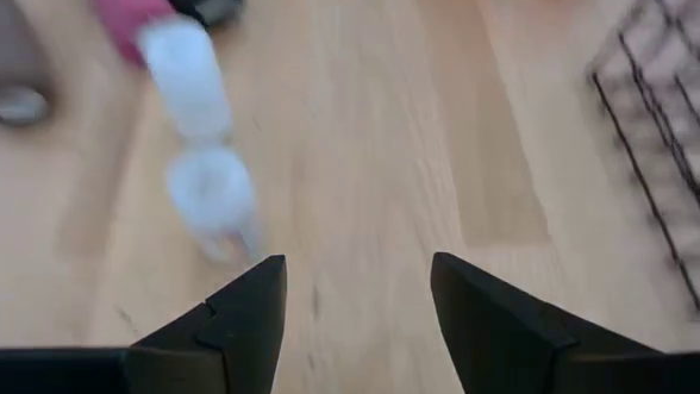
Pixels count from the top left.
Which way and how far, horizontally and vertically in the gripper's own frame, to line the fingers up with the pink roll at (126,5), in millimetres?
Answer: Move 125 millimetres left and 86 millimetres up.
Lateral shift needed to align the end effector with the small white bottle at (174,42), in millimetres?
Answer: Just about 77 millimetres left.
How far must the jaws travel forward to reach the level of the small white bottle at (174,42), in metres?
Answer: The small white bottle at (174,42): 0.095 metres.
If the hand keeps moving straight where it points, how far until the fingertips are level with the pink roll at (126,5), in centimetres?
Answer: 15.7 centimetres along the approach axis.
